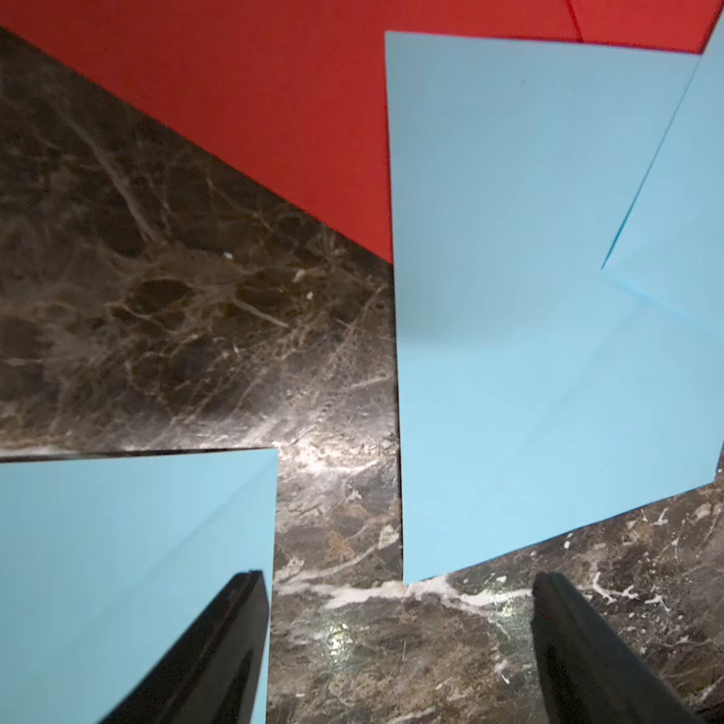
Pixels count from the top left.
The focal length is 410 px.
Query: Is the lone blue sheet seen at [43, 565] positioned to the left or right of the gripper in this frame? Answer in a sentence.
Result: The side of the gripper that the lone blue sheet seen at [43, 565] is on is the left.
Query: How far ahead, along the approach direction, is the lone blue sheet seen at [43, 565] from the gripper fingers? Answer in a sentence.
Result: The axial distance from the jaws to the lone blue sheet seen at [43, 565] is 22 mm.
